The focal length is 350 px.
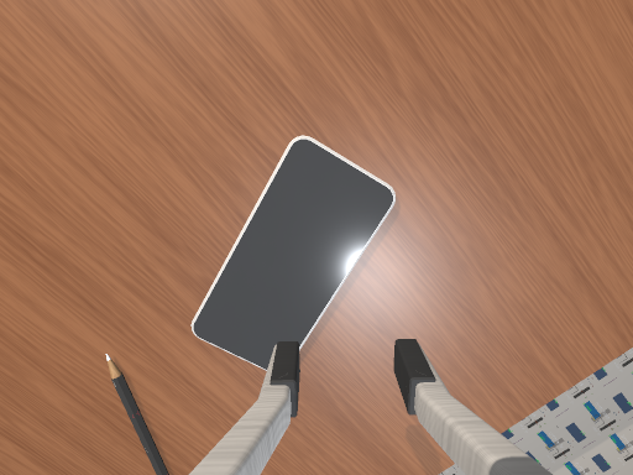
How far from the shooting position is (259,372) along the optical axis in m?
0.261

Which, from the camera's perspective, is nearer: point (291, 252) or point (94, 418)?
point (291, 252)

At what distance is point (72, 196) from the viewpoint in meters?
0.222

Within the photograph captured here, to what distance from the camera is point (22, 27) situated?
196 mm

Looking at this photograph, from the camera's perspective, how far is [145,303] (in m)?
0.244

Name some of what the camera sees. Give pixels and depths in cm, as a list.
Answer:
- phone (293, 252): 22.7 cm
- pencil (136, 418): 26.1 cm

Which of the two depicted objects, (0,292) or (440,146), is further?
(0,292)

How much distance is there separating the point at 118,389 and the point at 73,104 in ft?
0.640

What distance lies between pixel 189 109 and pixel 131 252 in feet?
0.336

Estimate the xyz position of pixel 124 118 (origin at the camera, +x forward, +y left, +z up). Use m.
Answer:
(0.210, 0.116, 0.072)

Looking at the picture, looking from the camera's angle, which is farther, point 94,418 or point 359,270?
point 94,418

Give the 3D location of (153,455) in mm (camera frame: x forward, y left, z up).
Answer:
(271, 127, -170)

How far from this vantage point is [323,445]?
28.1cm

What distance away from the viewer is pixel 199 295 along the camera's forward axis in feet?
0.797

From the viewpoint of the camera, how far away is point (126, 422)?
0.889 ft

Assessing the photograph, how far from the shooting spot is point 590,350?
0.857 ft

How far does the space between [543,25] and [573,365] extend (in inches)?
9.36

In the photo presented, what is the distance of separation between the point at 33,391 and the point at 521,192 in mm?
377
